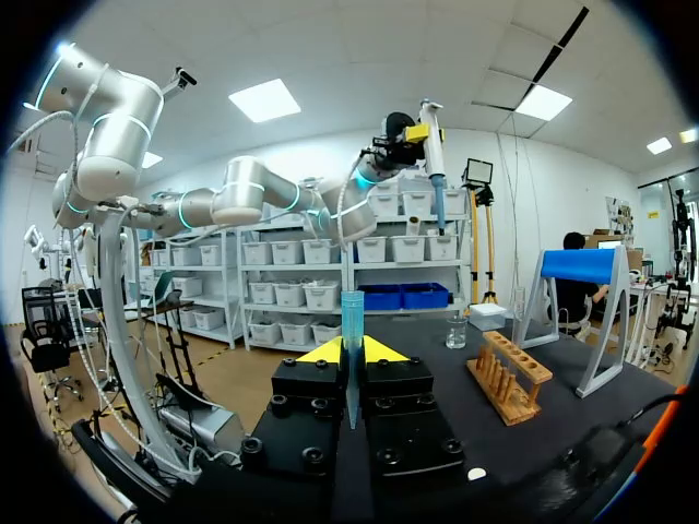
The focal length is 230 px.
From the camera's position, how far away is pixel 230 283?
2727mm

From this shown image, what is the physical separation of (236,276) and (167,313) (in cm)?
137.7

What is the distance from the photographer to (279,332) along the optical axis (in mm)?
2283

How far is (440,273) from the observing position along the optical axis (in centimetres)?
249.3

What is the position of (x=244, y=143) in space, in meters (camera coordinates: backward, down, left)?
(-2.730, -1.580, 1.559)

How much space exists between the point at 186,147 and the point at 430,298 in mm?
3704

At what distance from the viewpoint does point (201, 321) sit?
242.2 centimetres

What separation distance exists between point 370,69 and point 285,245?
1873 mm

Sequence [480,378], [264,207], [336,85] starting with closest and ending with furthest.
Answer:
[480,378] < [336,85] < [264,207]

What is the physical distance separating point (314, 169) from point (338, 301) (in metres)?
1.64

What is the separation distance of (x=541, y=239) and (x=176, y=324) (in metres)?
5.10

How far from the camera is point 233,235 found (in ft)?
8.59

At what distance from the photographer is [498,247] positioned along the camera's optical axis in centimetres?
236.5

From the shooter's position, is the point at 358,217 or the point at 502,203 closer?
the point at 358,217

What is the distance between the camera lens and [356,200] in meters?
0.55

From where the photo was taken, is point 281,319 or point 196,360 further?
point 281,319

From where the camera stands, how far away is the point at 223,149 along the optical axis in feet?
9.04

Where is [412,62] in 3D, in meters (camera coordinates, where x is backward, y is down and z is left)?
(-1.412, -1.642, -0.497)

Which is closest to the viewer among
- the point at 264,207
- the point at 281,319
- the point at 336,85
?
the point at 336,85

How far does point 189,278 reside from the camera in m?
2.52

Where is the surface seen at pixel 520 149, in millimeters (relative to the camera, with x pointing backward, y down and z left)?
(-2344, -1479, -2322)

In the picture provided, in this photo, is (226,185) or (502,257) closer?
(226,185)

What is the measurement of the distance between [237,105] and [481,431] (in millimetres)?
2766
